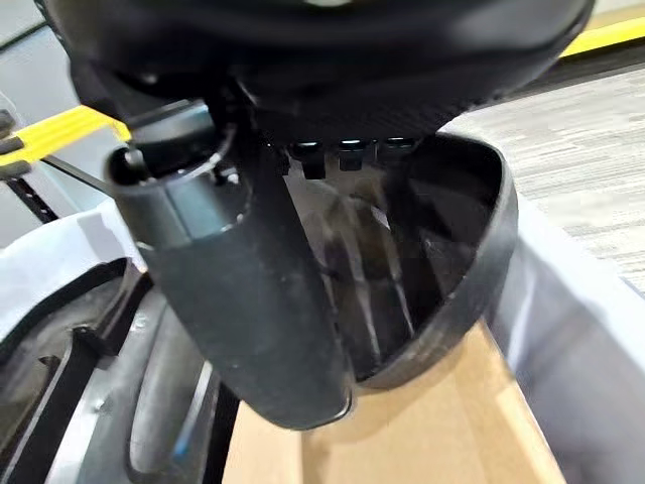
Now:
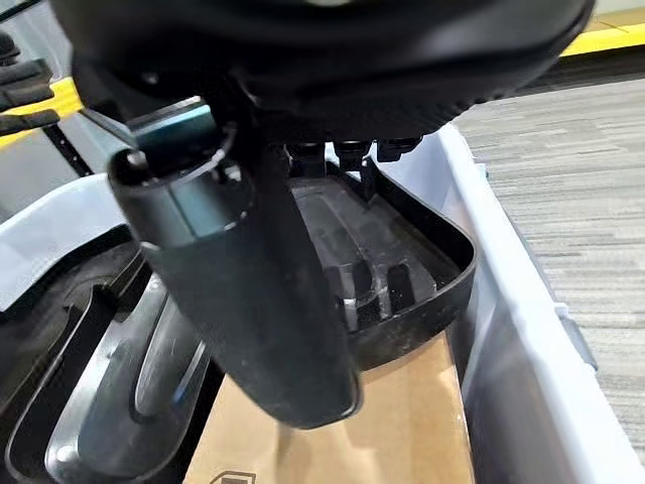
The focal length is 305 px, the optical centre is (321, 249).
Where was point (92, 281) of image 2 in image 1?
[69, 328]
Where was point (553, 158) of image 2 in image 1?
[519, 162]
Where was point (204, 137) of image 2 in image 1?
on the gripper
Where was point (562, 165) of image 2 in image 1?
[529, 167]
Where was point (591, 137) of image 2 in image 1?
[549, 139]
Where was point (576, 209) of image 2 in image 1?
[551, 204]
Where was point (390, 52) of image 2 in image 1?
on the gripper
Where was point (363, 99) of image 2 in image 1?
on the gripper
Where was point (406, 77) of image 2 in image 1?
on the gripper
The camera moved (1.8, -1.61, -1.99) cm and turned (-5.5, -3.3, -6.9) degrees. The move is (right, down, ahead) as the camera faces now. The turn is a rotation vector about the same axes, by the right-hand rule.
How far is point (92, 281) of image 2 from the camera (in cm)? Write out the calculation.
Same point in image 1: (69, 328)
Lens distortion: small
Without the rotation = (69, 328) rotated by (5.5, 3.3, 6.9) degrees = (95, 267)
Shift in y = 267 - 281 = -14 px
Pixels from centre = 267 - 249 = 18 px
Depth = (focal length × move down - pixels from centre × move ahead) / shift = (305 × (-1.61) - 18 × (-1.99)) / (-14) = (-491.05 - (-35.82)) / (-14) = -455.23 / (-14) = 32.5 cm
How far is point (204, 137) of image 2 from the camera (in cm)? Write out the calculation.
Same point in image 1: it moves with the camera, so can't triangulate
Depth ≈ 5.1 cm
